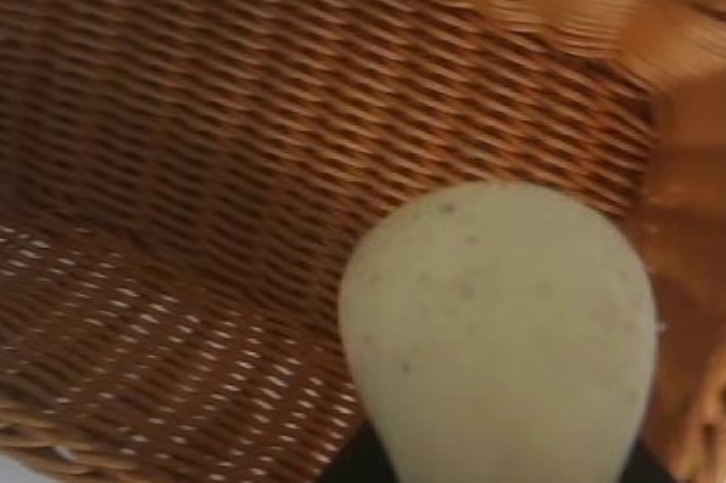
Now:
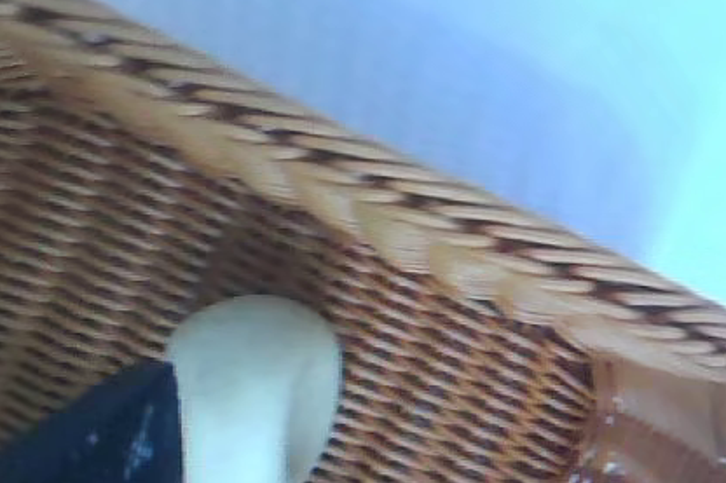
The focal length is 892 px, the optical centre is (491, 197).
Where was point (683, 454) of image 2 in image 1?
out of view
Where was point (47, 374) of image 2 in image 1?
[118, 127]
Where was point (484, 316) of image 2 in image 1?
[533, 52]
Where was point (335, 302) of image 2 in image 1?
[383, 46]
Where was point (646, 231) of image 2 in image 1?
out of view
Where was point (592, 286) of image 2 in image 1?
out of view
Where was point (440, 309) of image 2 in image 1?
[487, 46]
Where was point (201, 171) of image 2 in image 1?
out of view
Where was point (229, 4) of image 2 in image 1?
out of view
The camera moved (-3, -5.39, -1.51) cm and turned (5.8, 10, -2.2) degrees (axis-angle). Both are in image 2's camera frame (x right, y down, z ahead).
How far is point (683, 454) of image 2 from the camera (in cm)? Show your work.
Same point in image 1: out of view, so can't triangulate
Depth by eye ≈ 23.5 cm
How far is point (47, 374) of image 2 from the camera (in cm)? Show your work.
Same point in image 1: (118, 127)
Lens distortion: small
Corrected for the turn = (118, 127) rotated by (-5.8, -10, 2.2) degrees = (-78, 197)
Shift in y = 197 − 374 = -177 px
Pixels from centre = 197 − 197 = 0 px
Depth = (focal length × move down − pixels from centre × move ahead) / shift = (892 × (-5.39) − 0 × (-1.51)) / (-177) = (-4807.88 − 0) / (-177) = -4807.88 / (-177) = 27.2 cm
